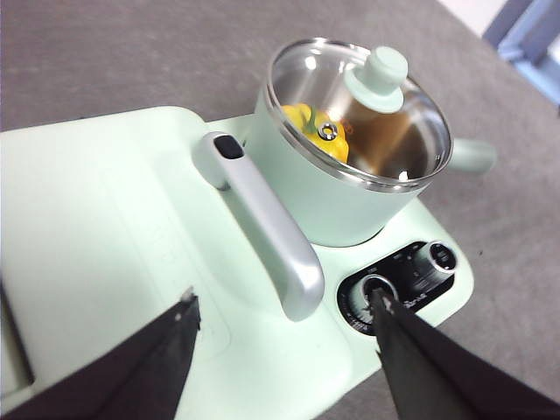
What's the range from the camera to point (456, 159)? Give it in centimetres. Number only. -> 37.9
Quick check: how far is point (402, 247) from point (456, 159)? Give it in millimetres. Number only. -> 99
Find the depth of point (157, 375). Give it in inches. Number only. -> 3.6
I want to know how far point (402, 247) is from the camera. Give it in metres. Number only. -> 0.366
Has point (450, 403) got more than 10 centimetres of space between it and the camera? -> no
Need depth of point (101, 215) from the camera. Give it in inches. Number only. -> 9.9
